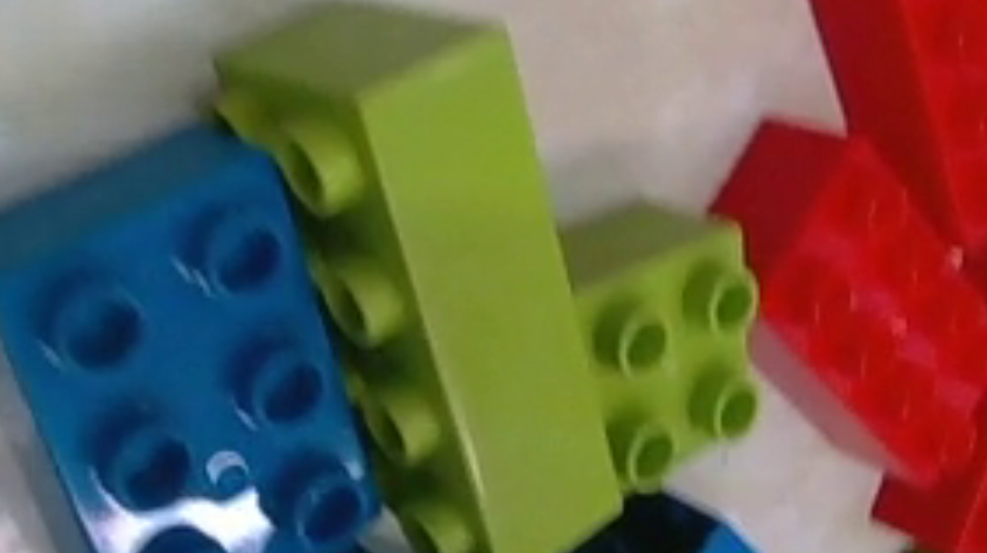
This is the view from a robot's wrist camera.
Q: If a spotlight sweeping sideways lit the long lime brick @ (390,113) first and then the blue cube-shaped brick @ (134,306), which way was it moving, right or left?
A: left
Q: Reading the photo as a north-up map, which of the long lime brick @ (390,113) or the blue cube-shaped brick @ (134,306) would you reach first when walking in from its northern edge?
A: the long lime brick
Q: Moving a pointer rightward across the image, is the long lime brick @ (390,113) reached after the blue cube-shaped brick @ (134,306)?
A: yes
